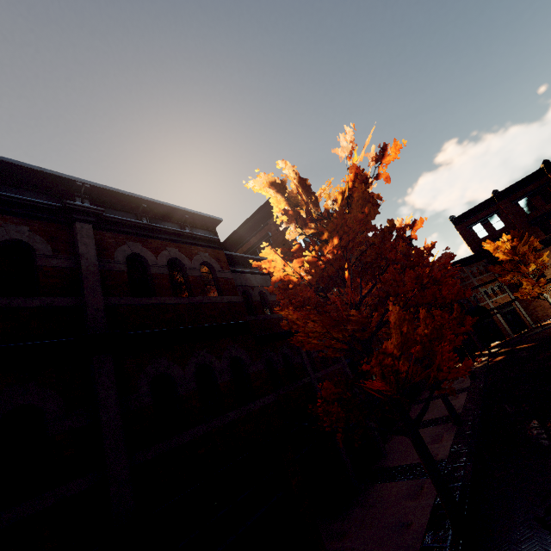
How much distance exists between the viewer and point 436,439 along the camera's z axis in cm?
1167

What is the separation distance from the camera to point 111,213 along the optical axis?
6457mm

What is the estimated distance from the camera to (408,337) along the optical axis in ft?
22.6

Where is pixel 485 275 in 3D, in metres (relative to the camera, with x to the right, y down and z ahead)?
(24.61, -0.05, 32.34)

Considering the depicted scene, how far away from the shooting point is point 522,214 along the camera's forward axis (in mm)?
31859

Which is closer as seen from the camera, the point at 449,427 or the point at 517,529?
the point at 517,529

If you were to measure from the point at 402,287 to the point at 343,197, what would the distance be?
2.89 meters

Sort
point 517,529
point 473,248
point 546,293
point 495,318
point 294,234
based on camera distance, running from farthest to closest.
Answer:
point 473,248
point 495,318
point 546,293
point 294,234
point 517,529

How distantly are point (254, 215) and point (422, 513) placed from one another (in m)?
16.2

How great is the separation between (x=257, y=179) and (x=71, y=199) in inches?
191

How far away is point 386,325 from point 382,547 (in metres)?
8.24

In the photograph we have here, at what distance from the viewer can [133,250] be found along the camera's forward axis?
637cm

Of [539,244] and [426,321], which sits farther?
[539,244]

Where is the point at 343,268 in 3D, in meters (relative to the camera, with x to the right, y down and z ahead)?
(1.82, -0.19, 7.31)

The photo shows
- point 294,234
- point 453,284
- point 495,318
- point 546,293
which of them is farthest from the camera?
point 495,318

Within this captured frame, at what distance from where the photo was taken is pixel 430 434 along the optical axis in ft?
40.9

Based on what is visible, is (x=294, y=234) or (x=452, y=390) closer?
(x=452, y=390)

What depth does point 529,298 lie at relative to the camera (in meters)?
29.5

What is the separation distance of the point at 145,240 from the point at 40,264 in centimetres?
226

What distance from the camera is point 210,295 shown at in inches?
301

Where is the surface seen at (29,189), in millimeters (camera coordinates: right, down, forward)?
(-4785, -1668, 5363)

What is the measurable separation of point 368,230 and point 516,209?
3577 cm

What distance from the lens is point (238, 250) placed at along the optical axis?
20.2 metres
